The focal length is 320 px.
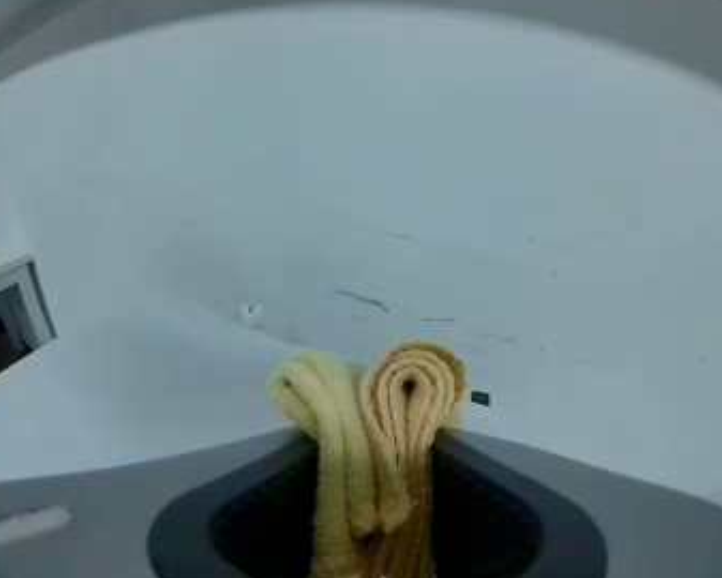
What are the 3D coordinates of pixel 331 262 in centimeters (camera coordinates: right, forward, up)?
(-3.9, 41.3, 3.4)

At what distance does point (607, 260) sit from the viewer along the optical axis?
11.35 inches

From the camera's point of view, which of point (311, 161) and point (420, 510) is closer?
point (420, 510)

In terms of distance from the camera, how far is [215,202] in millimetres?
444

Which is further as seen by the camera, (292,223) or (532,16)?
(292,223)

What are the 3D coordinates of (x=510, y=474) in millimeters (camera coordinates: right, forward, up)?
(37, 71, -47)

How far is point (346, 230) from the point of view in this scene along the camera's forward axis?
1.271 feet

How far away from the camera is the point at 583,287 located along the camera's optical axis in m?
0.31

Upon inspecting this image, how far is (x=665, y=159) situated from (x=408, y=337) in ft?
1.17

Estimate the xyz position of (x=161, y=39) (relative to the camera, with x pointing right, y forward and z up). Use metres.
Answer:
(-0.310, 0.375, 0.374)

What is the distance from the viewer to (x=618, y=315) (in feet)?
1.00

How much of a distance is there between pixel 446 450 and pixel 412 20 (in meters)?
0.37

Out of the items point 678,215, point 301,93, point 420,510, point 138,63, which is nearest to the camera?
point 420,510

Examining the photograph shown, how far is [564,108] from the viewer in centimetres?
25.0

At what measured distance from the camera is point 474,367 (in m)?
0.40

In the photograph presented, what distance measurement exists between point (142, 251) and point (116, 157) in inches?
7.10

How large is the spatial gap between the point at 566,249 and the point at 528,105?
6.04 inches

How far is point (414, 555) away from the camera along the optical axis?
0.294 ft

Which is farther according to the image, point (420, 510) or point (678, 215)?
point (678, 215)

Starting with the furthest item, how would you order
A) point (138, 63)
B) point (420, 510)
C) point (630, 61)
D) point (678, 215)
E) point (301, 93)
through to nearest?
point (138, 63) → point (301, 93) → point (678, 215) → point (630, 61) → point (420, 510)

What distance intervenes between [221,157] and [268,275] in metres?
0.18

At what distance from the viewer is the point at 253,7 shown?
1.032 ft

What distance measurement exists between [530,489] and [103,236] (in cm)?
79.7
